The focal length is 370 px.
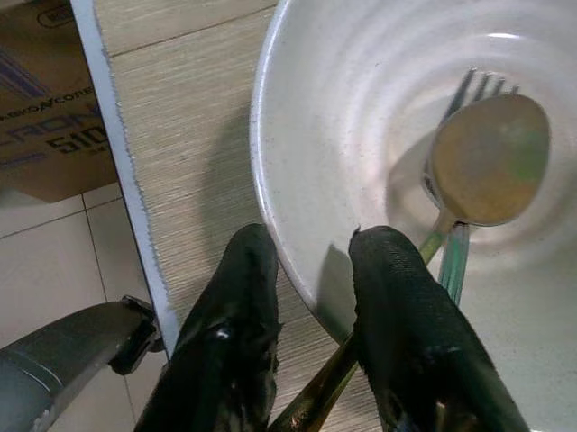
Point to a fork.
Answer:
(459, 98)

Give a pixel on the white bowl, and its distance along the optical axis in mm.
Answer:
[378, 134], 147 mm

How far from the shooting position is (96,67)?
181mm

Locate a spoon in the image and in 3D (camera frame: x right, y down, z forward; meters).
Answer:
(488,157), at (0.067, -0.018, 0.123)

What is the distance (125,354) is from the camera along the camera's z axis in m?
0.508

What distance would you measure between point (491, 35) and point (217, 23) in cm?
12.5

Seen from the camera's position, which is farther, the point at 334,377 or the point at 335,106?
the point at 335,106

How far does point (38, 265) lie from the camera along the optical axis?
2.802ft

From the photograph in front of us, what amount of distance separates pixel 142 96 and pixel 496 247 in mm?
170

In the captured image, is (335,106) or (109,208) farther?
(109,208)

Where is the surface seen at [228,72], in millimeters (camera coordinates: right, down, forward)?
(-29, -68, 176)

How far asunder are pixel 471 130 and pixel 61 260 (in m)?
0.954

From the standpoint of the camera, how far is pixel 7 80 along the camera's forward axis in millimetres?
492

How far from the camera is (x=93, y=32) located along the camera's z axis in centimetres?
18.5

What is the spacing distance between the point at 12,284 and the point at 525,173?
1042 millimetres

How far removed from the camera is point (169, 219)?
16.3 cm

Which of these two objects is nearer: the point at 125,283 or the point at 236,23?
the point at 236,23

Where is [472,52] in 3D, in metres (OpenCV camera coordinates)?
(0.075, -0.065, 0.148)

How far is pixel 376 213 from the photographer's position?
5.68 inches

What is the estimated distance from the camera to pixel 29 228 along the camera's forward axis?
0.872 meters
